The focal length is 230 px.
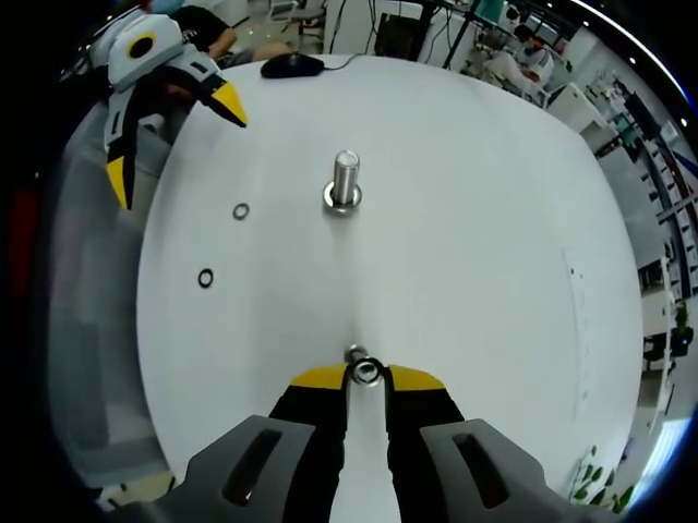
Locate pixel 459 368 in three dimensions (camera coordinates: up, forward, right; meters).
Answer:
(-0.097, 0.190, 0.098)

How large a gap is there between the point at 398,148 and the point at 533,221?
21.4 cm

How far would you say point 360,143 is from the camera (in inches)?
9.67

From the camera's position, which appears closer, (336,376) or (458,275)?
(336,376)

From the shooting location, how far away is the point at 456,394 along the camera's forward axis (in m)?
0.182

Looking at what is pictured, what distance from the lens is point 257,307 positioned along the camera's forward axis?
18.5 centimetres

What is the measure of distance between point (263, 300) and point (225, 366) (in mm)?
73

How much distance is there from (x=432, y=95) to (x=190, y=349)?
1.600 ft

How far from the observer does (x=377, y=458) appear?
15.8 centimetres

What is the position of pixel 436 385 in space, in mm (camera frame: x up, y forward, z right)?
(-49, 83, 33)

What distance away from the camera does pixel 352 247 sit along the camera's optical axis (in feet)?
0.687

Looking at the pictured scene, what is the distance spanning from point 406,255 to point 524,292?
0.156m

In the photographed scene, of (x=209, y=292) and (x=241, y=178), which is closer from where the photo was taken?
(x=209, y=292)

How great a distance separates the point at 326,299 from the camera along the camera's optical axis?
19.4cm

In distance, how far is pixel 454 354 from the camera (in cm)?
19.3

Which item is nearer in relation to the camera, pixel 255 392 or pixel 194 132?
pixel 255 392

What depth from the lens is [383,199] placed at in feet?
0.744

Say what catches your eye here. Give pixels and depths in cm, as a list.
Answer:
- washer (368, 371): 12.9 cm
